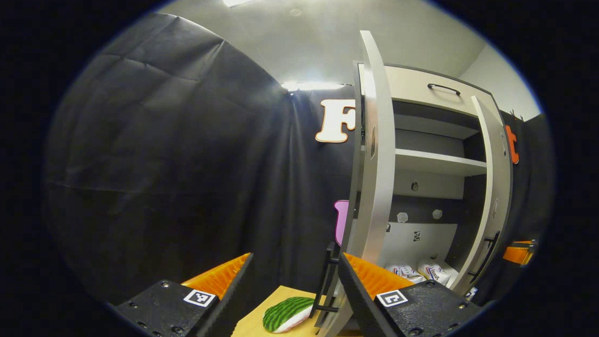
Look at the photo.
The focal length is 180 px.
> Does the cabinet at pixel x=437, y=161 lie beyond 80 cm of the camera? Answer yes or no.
No
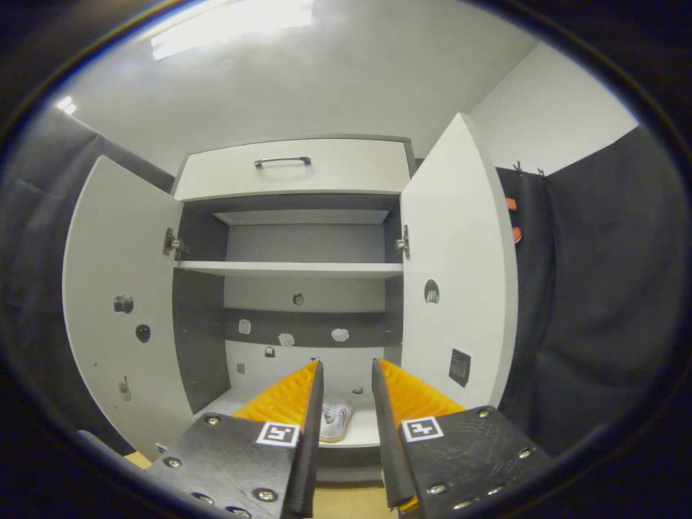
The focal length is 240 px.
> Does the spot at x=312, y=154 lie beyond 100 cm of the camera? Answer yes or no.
No
